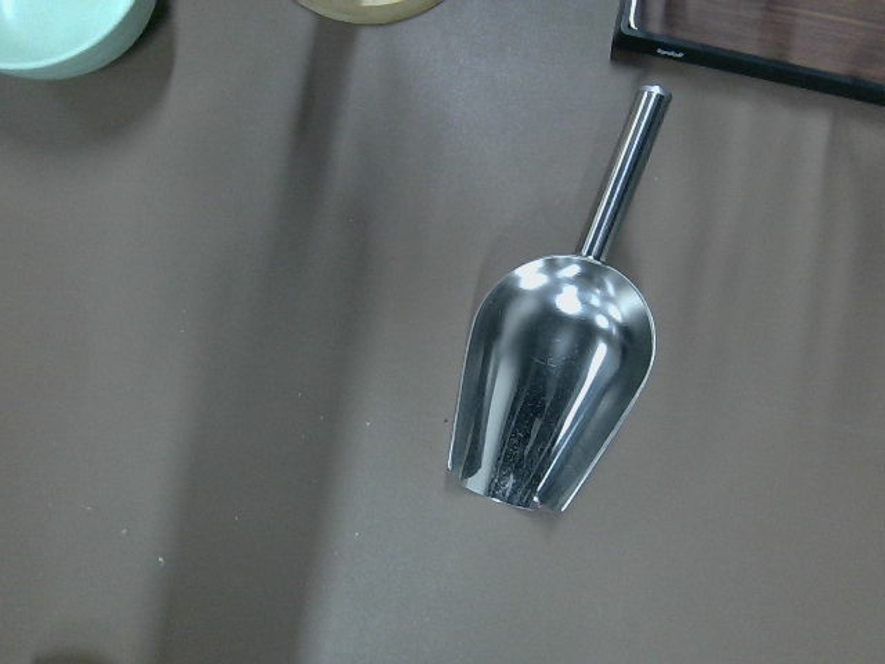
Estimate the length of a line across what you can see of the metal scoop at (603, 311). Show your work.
Actual size: about 8.0 cm
Edge pixels: (524, 264), (655, 342)
Apparent size = sqrt((655 - 524)^2 + (342 - 264)^2) = 152 px
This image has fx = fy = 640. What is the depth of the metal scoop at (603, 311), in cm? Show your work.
Depth = focal length * actual size / apparent size = 640 * 8.0 / 152 = 33.7 cm
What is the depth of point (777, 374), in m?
0.379
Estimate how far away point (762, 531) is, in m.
0.377
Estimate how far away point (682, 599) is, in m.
0.375
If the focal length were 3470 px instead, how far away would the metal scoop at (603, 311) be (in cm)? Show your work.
Depth = focal length * actual size / apparent size = 3470 * 8.0 / 152 = 182.6 cm
